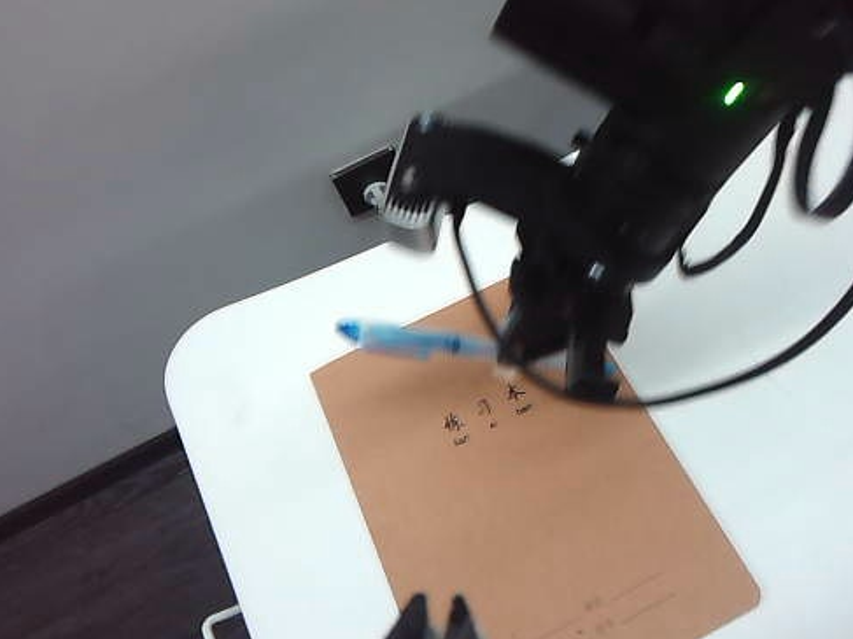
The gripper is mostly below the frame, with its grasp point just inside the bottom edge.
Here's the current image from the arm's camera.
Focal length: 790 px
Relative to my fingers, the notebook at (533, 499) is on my right.
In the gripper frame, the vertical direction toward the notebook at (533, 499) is down.
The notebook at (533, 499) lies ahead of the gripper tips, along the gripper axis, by 28.5cm.
